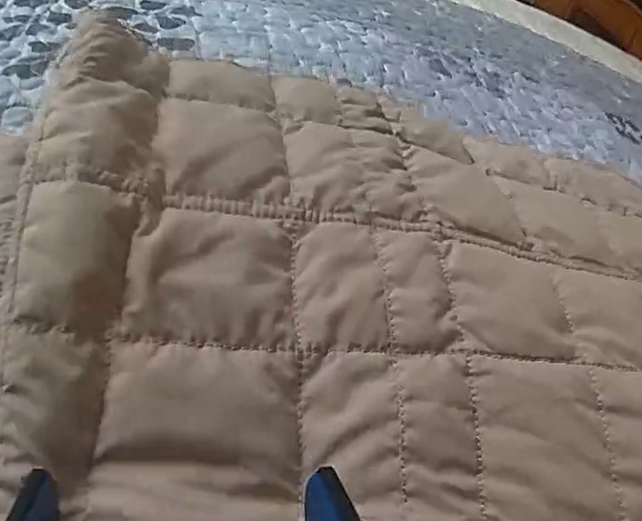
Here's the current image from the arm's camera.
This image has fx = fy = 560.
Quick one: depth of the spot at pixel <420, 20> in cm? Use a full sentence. The camera sees the spot at pixel <420, 20> at a depth of 52.1cm.
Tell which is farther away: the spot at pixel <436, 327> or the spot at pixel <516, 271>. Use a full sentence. Given the spot at pixel <436, 327> and the spot at pixel <516, 271>, the farther one from the lens is the spot at pixel <516, 271>.
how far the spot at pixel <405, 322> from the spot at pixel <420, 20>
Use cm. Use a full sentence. distance from the spot at pixel <405, 322> to the spot at pixel <420, 20> is roughly 43.5cm
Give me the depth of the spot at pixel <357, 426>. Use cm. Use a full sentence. The distance between the lens and the spot at pixel <357, 426> is 15.2cm.
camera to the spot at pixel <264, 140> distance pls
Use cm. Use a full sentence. The camera sees the spot at pixel <264, 140> at a depth of 22.0cm.
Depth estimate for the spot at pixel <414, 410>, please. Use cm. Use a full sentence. By my estimate, the spot at pixel <414, 410> is 16.1cm from the camera.
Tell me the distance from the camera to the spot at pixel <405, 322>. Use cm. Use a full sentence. The range from the camera to the spot at pixel <405, 322> is 18.1cm.
